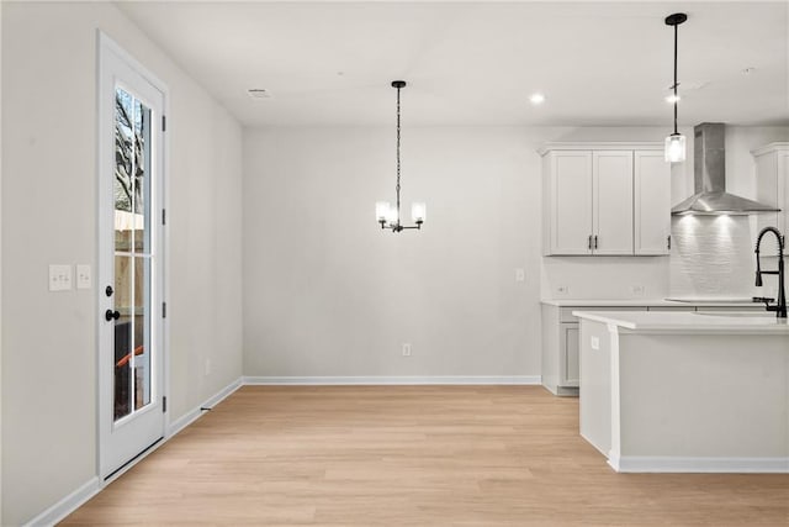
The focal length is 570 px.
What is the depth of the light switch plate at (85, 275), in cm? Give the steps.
Opposite edges: (84, 264), (84, 289)
Real size ≈ 12.5 cm
Size in pixels = 289 − 264 = 25 px
Distance = focal length × real size ÷ size in pixels = 570 × 12.5 ÷ 25 = 285.0 cm
